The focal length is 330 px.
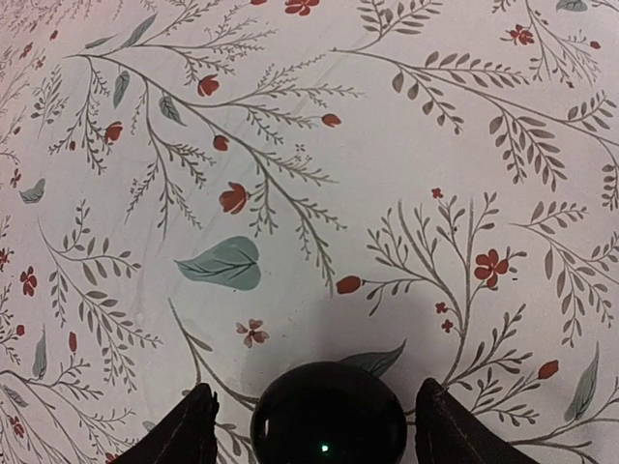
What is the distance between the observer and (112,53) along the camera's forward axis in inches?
5.80

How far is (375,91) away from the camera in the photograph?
0.120m

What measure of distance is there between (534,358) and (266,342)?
0.099 meters

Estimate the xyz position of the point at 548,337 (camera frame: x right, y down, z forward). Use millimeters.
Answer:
(88, 40, 96)

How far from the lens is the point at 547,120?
0.109 metres

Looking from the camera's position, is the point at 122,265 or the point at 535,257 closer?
the point at 535,257

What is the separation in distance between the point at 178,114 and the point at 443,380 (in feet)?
0.490

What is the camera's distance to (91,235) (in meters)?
0.128

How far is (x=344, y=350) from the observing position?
10.6cm

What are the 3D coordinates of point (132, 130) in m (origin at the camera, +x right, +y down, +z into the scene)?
(-0.083, -0.046, 0.134)

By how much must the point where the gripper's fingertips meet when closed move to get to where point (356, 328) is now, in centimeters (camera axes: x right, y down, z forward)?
(1.4, -1.9, 1.3)

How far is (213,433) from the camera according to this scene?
85 millimetres

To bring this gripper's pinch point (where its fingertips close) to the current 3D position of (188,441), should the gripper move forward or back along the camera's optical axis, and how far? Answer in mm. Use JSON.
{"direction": "back", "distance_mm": 26}

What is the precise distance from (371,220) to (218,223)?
5.6cm

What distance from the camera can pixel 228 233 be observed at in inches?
4.66

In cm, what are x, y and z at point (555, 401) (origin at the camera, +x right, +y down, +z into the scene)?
(9.4, 6.6, 9.0)

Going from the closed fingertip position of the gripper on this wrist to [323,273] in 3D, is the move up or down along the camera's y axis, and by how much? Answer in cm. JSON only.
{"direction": "up", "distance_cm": 3.8}

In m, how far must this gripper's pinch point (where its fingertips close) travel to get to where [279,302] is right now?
0.035

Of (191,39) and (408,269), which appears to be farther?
(191,39)

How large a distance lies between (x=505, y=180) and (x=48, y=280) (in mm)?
210

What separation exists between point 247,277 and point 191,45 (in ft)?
0.381

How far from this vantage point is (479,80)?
11.5cm

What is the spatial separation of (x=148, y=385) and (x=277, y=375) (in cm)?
5.6

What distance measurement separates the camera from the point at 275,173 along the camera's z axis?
0.393ft

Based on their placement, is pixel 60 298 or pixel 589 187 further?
pixel 60 298
